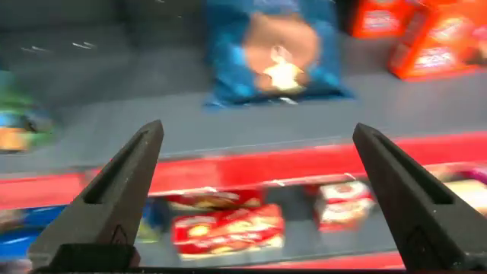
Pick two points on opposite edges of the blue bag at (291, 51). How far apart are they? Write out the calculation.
Real size ≈ 17.2 cm
Endpoints: (208, 53), (338, 51)
Apparent size = sqrt((338 - 208)^2 + (53 - 51)^2) = 130 px
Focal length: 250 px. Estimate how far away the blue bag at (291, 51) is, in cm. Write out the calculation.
Depth = focal length * real size / apparent size = 250 * 17.2 / 130 = 33.1 cm
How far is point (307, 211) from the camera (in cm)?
67.7
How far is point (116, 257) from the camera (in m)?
0.061
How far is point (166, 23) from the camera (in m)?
0.467
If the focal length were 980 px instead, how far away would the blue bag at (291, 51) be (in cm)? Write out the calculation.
Depth = focal length * real size / apparent size = 980 * 17.2 / 130 = 129.7 cm
